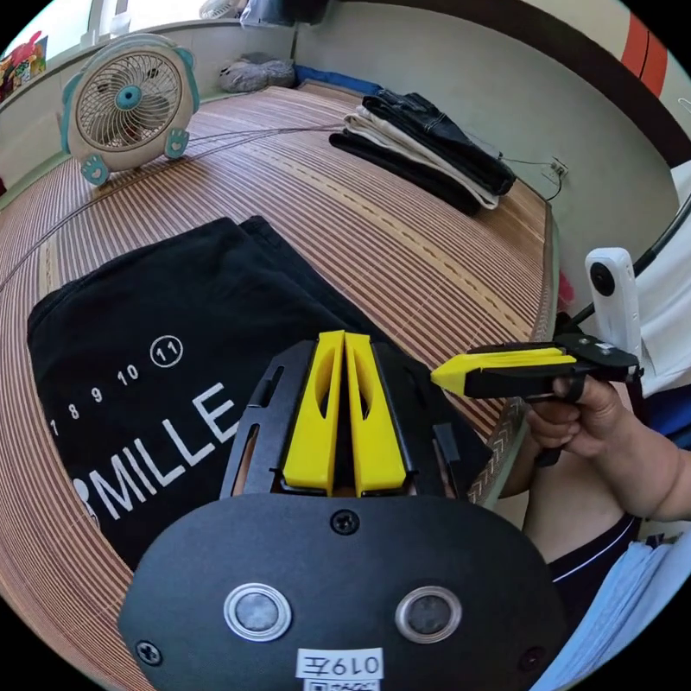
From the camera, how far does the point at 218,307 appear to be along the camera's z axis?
0.24 m

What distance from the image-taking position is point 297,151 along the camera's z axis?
0.49 m

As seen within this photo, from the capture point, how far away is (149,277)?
0.22 metres

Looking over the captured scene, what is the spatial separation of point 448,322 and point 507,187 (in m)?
0.39

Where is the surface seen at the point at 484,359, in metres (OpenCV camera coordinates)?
(0.141, 0.015, 0.224)

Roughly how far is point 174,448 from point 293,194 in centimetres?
43.6

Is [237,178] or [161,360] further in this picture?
[237,178]

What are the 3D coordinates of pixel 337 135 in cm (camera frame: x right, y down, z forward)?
(-1.9, -58.5, 52.3)

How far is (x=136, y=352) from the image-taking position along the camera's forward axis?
0.629 feet

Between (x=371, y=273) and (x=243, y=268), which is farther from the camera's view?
(x=371, y=273)

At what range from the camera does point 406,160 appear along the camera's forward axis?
0.49 meters

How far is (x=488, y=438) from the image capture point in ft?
0.88

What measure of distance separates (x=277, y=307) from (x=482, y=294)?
1.109ft

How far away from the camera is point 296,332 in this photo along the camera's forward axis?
0.798ft

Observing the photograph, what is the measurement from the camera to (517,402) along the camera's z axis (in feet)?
0.98

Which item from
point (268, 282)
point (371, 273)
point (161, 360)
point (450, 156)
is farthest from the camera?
point (450, 156)

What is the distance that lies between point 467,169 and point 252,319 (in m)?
0.57

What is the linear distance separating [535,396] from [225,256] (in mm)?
386

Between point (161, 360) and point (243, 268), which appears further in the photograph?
point (243, 268)

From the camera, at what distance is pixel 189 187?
0.36 meters

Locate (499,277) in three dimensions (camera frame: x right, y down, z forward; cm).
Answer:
(30.6, -13.1, 41.3)

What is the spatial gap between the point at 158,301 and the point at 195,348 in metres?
0.07

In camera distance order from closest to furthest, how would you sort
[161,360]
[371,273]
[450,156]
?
[161,360]
[371,273]
[450,156]
